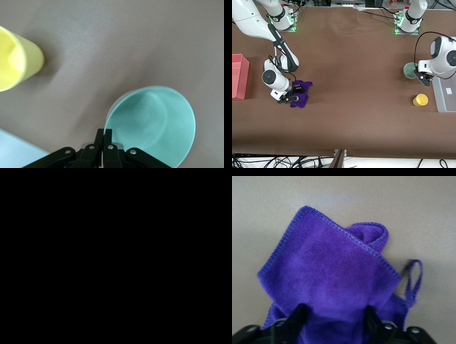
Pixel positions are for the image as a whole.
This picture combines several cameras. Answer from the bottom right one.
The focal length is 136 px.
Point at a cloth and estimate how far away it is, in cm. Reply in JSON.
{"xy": [333, 270], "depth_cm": 12.7}
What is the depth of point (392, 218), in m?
0.14
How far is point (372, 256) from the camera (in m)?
0.12
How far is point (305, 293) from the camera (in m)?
0.13
